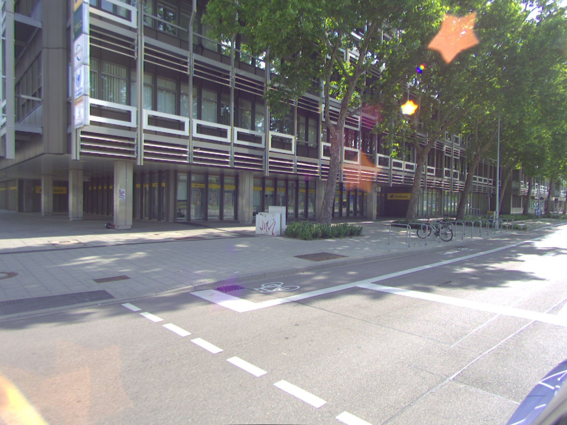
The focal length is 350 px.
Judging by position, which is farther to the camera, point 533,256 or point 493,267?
point 533,256

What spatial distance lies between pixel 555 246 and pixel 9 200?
1733 inches

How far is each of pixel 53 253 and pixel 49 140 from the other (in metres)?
6.35

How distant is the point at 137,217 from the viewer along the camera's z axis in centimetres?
2350

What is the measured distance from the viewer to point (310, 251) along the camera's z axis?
11.0m

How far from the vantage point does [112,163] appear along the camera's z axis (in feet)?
51.7

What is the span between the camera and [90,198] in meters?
29.7

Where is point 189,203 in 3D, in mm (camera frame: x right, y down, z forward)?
(-6330, -623, 23417)

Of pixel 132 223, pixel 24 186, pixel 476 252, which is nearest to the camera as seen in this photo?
pixel 476 252

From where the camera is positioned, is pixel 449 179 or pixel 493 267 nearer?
pixel 493 267

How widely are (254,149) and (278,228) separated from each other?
5575 millimetres

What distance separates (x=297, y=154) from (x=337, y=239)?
9970 mm

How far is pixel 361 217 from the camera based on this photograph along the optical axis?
104ft

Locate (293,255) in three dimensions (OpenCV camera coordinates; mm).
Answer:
(291, 1201, 10316)

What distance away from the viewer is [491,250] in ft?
44.3

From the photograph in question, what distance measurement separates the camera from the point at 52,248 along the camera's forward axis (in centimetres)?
1020

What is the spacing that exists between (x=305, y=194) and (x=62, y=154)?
61.3 feet

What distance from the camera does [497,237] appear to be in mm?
19654

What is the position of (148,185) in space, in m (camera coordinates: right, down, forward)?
(-8.58, -1.64, 21.98)

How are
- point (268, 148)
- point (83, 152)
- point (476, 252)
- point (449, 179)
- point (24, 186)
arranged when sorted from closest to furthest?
point (476, 252)
point (83, 152)
point (268, 148)
point (24, 186)
point (449, 179)

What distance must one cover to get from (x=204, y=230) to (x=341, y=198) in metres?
18.8

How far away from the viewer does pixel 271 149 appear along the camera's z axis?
20.4 meters
